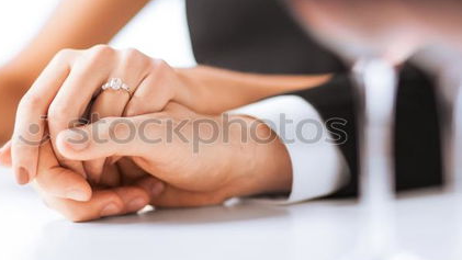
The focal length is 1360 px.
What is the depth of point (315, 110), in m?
0.877
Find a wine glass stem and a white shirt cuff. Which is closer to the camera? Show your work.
Wine glass stem: at (378, 146), depth ≈ 63.1 cm
White shirt cuff: at (303, 146), depth ≈ 85.5 cm
Depths: 63.1 < 85.5
Closer to the camera: wine glass stem
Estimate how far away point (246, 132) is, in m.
0.835
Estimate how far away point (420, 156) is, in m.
0.906
